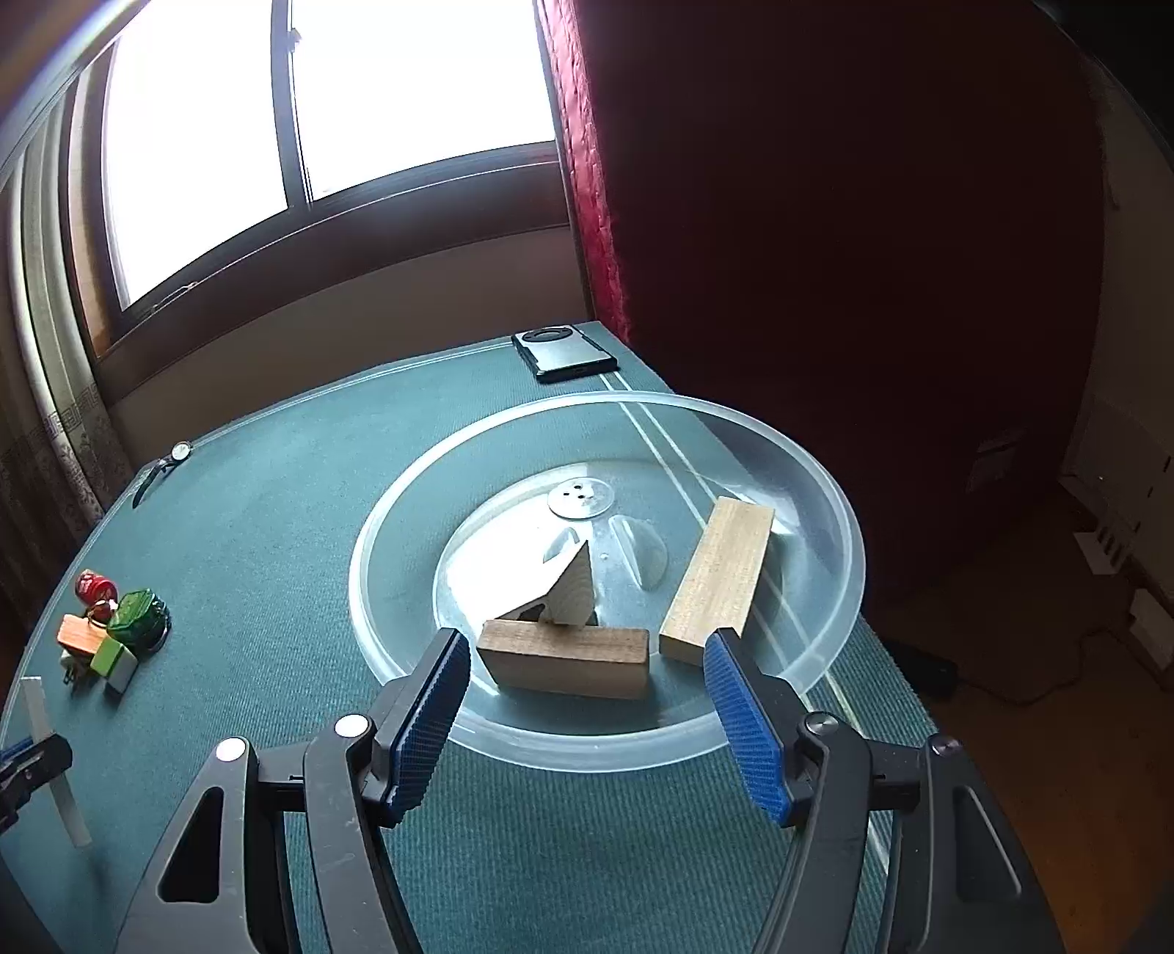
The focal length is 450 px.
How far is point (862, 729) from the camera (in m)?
0.133
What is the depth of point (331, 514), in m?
0.270
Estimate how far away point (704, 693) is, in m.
0.156
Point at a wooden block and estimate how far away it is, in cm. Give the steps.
Location: (715, 594)
Endpoints: (687, 568), (752, 595)
Size in pixels = √((752 - 687)² + (595 - 568)²) = 70 px
Physical size ≈ 2.9 cm
Depth = focal length · physical size / size in pixels = 450 · 2.9 / 70 = 18.6 cm
